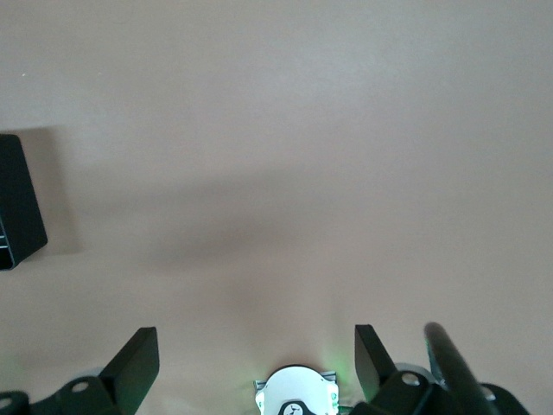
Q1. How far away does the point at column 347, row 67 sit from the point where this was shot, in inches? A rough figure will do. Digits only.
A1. 23

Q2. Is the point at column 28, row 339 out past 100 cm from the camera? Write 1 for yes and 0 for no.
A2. 0

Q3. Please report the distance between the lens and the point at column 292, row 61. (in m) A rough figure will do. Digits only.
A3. 0.58

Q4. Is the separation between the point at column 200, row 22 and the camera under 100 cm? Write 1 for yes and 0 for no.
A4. 1

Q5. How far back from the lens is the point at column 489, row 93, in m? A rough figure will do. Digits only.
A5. 0.58

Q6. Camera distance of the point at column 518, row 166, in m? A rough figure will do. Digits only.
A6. 0.61

